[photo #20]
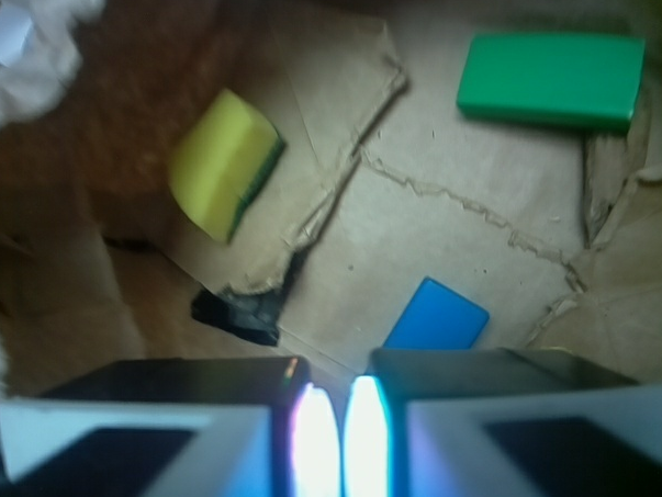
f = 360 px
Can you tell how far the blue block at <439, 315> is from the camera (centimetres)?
14.8
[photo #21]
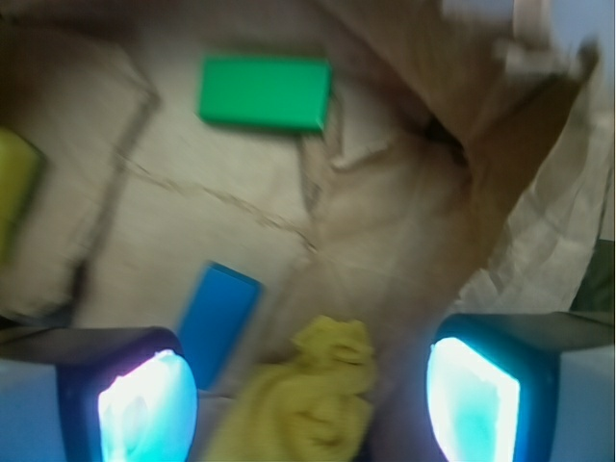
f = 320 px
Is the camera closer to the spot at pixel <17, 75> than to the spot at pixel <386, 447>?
Yes.
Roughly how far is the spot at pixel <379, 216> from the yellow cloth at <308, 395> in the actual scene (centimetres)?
9.5
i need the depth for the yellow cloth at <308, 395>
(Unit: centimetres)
13.3
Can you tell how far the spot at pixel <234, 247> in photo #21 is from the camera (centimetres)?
17.2
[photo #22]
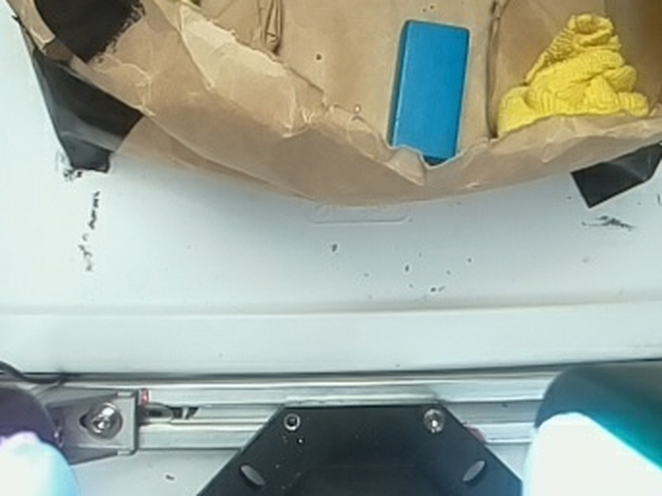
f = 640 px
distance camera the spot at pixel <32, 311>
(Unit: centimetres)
28.3
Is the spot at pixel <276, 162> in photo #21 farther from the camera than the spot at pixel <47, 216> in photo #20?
Yes.
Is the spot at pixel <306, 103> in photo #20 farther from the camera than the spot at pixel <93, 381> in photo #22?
No.
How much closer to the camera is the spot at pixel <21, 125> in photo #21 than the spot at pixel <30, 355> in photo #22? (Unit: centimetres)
12.9
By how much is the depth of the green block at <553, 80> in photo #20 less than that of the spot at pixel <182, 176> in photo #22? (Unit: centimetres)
16.5
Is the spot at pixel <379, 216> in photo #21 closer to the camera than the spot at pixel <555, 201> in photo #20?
No.
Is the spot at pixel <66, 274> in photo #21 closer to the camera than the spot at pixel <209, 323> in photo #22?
Yes.
